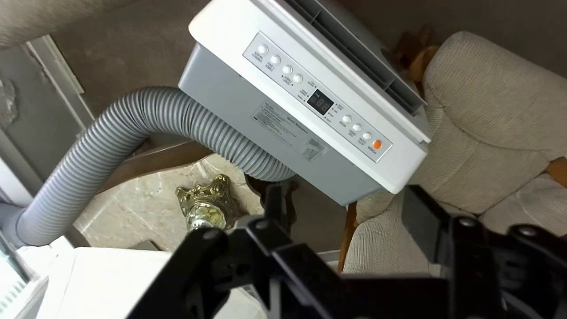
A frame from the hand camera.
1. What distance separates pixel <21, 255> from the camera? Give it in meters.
That's 1.028m.
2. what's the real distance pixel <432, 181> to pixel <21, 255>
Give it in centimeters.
They're about 134.7cm apart.
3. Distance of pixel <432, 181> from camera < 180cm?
Yes.
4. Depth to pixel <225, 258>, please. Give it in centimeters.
The depth is 11.3cm.
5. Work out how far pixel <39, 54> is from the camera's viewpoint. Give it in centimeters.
Pixel <39, 54> sits about 124.8cm away.
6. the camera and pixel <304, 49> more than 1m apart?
No.
